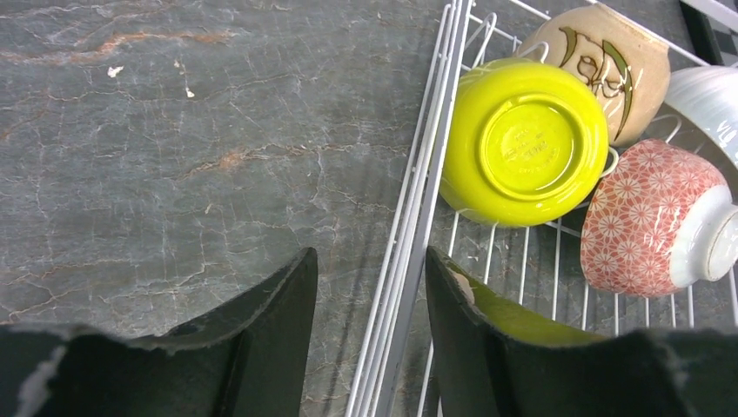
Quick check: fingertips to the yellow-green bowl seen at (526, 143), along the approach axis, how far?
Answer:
Approx. 7.8cm
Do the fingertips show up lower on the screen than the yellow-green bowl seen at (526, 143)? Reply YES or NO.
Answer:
YES
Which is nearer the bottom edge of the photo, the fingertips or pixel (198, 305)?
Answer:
Pixel (198, 305)
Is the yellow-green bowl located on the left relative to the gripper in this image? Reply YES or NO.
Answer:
NO
